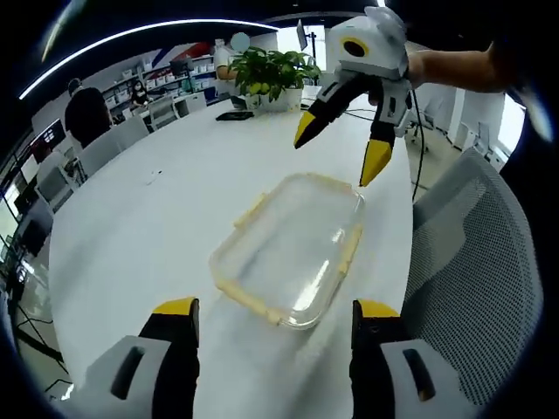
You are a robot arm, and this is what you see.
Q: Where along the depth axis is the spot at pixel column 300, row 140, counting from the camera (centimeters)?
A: I'd estimate 21 cm.
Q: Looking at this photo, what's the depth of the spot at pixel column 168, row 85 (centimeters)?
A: The spot at pixel column 168, row 85 sits about 372 cm away.
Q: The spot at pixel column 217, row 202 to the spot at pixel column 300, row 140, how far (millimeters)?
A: That's roughly 186 mm.
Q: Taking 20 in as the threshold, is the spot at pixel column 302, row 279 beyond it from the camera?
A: No
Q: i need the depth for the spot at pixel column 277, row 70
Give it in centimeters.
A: Around 58 cm.
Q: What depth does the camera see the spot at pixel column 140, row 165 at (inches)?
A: The depth is 20 in.
